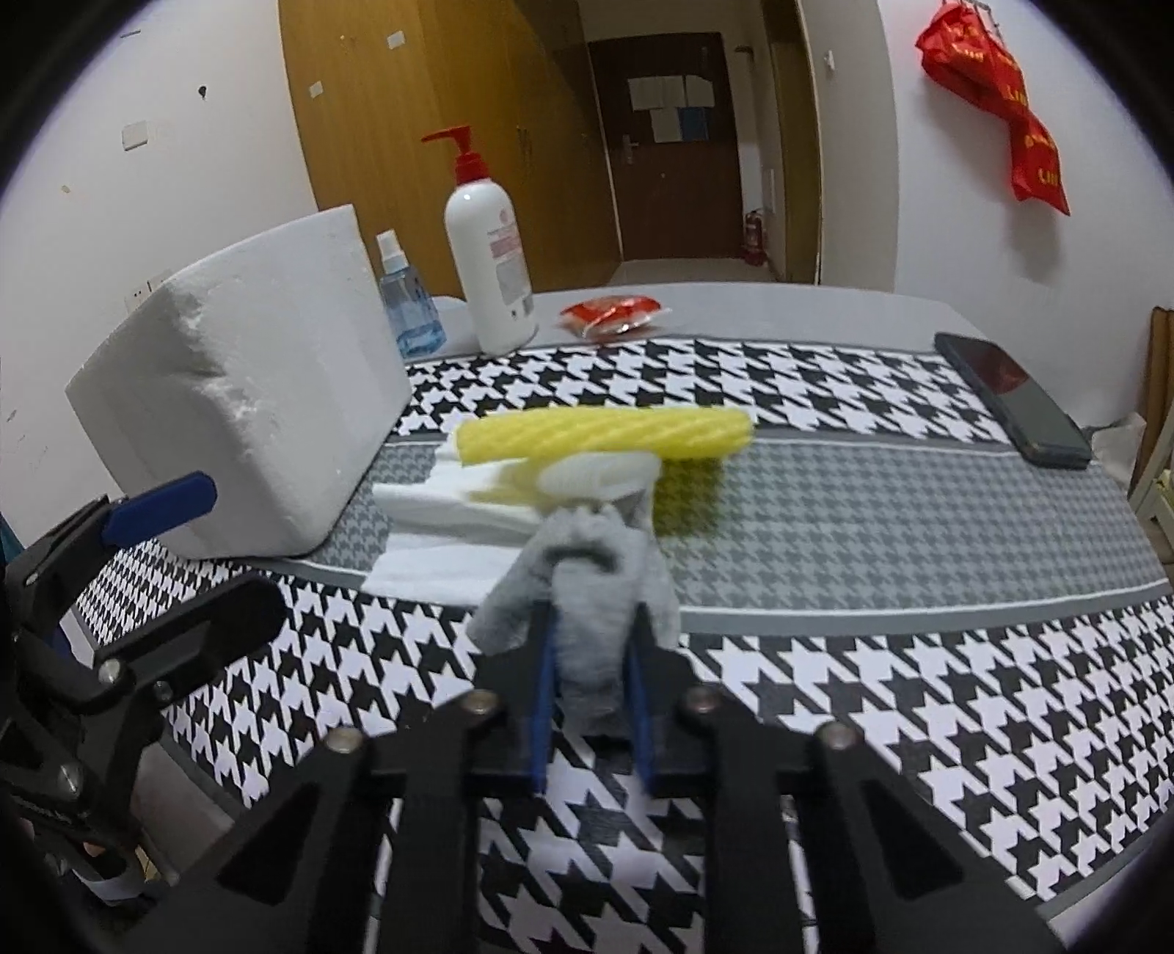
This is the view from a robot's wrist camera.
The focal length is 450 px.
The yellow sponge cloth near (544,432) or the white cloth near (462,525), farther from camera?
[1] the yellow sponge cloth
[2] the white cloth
[2] the white cloth
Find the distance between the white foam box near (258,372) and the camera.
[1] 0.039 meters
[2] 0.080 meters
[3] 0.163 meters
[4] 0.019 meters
[3] 0.163 meters
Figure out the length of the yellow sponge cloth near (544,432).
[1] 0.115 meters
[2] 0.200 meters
[1] 0.115 meters
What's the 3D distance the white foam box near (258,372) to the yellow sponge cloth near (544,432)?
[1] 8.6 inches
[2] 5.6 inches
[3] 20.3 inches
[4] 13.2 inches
[2] 5.6 inches
